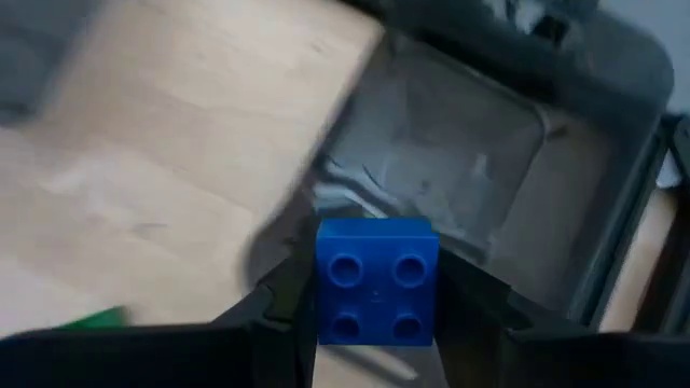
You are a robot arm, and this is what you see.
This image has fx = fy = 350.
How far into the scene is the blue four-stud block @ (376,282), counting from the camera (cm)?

8.6

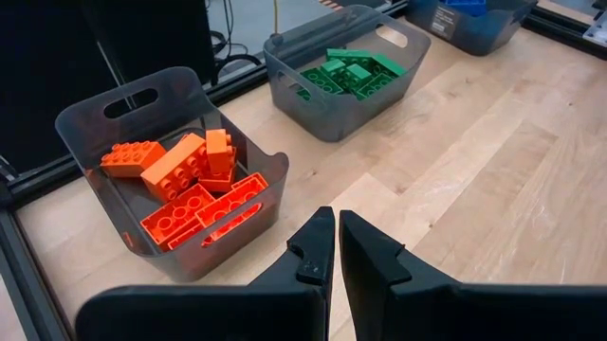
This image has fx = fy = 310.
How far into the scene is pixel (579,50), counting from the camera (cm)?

57.0

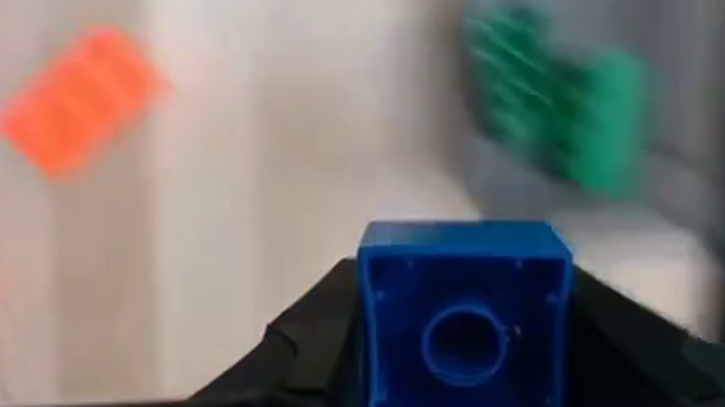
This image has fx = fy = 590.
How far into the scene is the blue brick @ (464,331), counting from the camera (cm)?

9.0

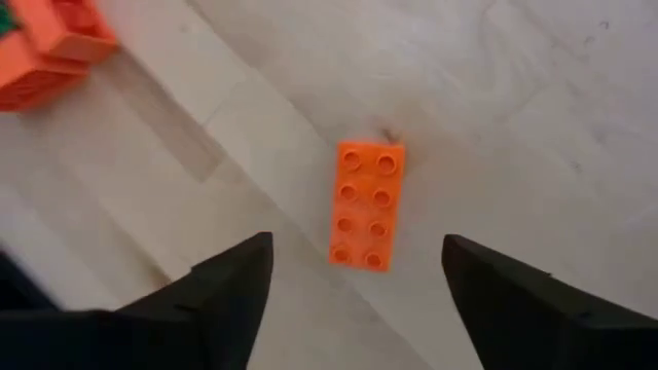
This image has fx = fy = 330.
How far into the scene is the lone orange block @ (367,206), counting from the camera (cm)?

15.3

